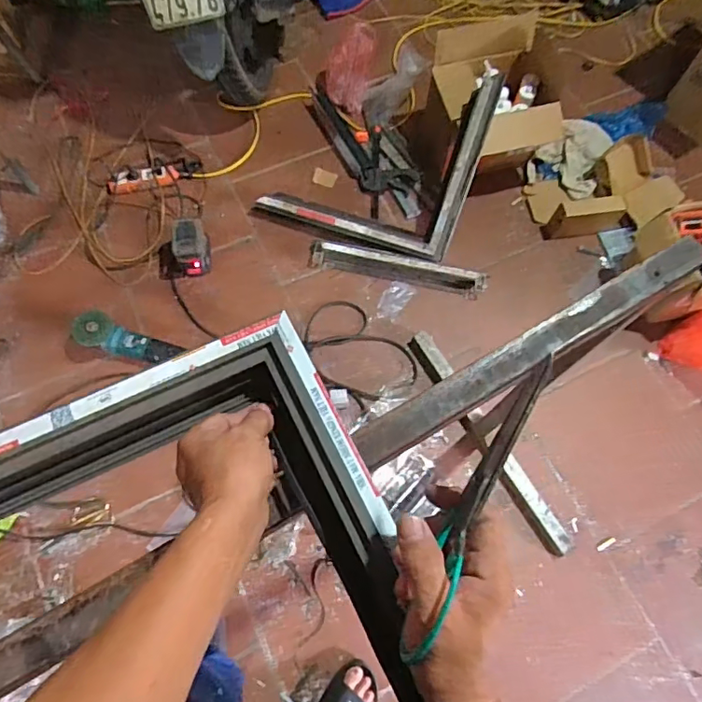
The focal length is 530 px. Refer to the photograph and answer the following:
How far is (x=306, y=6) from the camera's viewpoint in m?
1.844

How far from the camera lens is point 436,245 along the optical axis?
1479 millimetres

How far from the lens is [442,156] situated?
1.555 meters

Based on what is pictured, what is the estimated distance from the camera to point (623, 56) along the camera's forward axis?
1.852 m

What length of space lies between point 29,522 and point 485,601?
1252mm

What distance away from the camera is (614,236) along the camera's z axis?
1.555 meters

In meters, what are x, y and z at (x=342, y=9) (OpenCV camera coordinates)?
(-0.031, -1.209, 1.894)

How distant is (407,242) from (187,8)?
2.564ft

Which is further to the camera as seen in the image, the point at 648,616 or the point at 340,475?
the point at 648,616

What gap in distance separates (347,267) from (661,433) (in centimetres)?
93.3

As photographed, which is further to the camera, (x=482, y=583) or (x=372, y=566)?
(x=372, y=566)

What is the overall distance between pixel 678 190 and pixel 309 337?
48.09 inches

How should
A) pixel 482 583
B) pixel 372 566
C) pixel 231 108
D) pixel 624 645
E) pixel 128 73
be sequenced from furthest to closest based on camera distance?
pixel 128 73, pixel 231 108, pixel 624 645, pixel 372 566, pixel 482 583

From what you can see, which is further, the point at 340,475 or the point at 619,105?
the point at 619,105

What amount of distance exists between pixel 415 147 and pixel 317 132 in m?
0.318

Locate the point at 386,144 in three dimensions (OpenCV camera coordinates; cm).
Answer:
(11.3, -64.8, 167.5)

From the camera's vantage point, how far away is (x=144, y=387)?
18.41 inches

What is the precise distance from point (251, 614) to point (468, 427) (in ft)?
2.199

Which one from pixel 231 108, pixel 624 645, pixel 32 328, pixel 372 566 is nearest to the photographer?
pixel 372 566

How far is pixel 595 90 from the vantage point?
1829mm

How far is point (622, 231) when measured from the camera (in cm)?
155.2

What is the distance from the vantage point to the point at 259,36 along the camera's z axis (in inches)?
65.80

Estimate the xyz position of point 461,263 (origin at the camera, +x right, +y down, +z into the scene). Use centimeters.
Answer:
(31.5, -24.9, 152.4)
